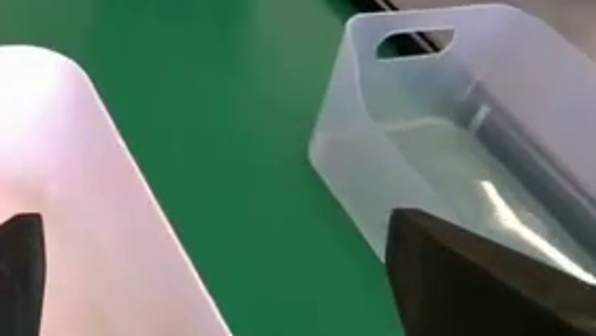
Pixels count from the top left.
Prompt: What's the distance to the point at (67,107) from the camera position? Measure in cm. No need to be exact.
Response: 27

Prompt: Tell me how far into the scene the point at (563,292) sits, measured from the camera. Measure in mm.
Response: 85

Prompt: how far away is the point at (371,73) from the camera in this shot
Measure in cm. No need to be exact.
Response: 40

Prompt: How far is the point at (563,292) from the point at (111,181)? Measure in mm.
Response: 190

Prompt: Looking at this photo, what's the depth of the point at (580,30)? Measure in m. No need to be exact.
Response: 2.71

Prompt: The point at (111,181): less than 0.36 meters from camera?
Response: yes

